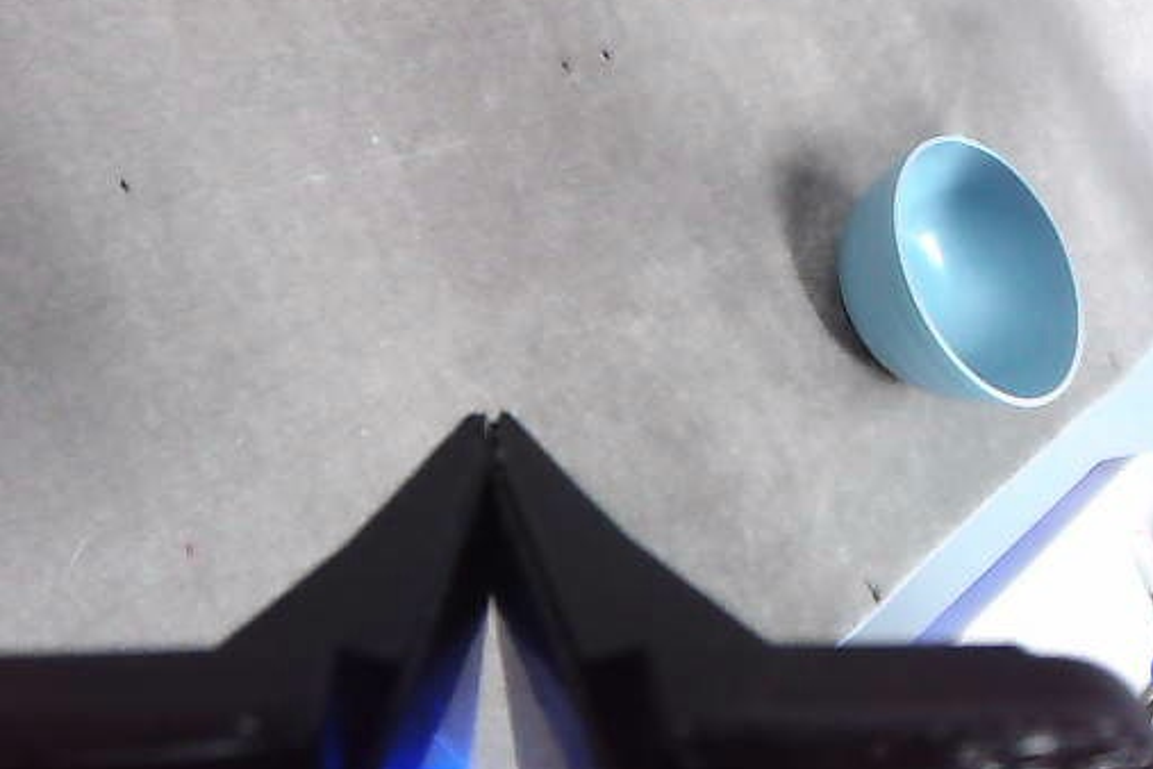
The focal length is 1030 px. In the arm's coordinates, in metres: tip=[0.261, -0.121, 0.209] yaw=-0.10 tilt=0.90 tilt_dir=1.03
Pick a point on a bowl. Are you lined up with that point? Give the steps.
Bowl: at (972, 274)
Going straight down, the gripper lands at: (149, 618)
Offset right in the picture: about 0.364 m
Offset up in the picture: about 0.167 m
Picture right, in the arm's axes = (cos(yaw), sin(yaw)) = (cos(-0.10), sin(-0.10)) = (0.995, -0.100)
Picture up, in the arm's axes = (-sin(yaw), cos(yaw)) = (0.100, 0.995)
Move = offset right * picture right + offset up * picture up = 0.364 * (0.995, -0.100) + 0.167 * (0.100, 0.995) = (0.379, 0.130) m
Target = tip + move = (0.261, -0.121) + (0.379, 0.130) = (0.640, 0.009) m
Length of the move = sqrt(0.379^2 + 0.130^2) = 0.401 m
Lined up (within 0.02 m)? 0.401 >= 0.02, so no
